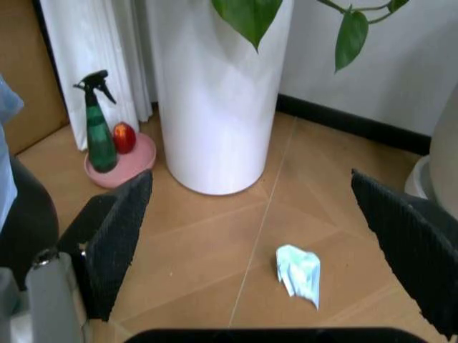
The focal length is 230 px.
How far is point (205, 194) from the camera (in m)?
0.68
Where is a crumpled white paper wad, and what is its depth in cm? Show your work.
Position in the image: (299, 273)
Edges: (278, 277), (320, 277)
Size in the image = 320 - 278 = 42 px
Physical size ≈ 9.6 cm
Distance from the camera = focal length · physical size / size in the image = 230 · 9.6 / 42 = 52.6 cm
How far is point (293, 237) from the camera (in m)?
0.60
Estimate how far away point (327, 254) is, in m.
0.57
